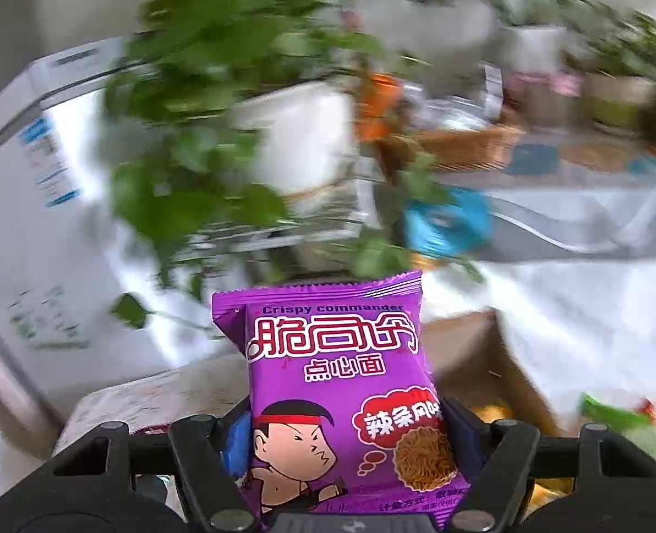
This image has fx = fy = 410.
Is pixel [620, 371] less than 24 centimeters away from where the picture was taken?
No

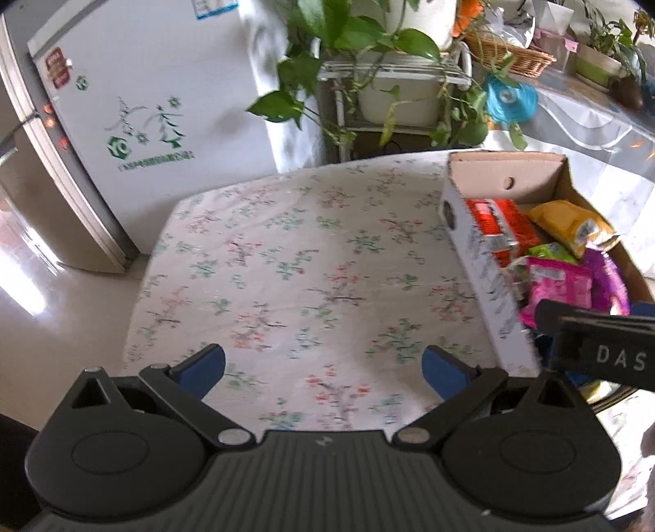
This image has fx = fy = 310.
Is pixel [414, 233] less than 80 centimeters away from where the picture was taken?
Yes

